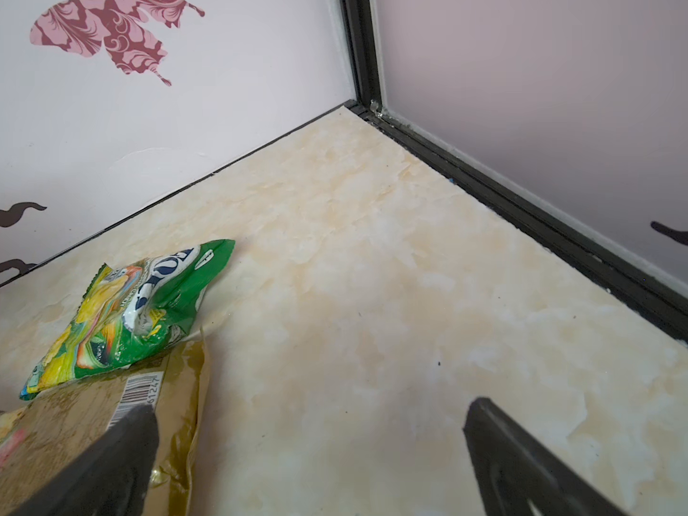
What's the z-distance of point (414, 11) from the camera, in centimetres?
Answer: about 35.4 centimetres
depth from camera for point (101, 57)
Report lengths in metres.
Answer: about 0.342 metres
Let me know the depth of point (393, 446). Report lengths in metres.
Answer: about 0.194 metres
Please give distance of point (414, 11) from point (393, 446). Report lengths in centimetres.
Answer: about 39.7 centimetres
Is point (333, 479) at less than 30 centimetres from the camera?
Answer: yes
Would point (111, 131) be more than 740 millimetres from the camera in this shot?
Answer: no
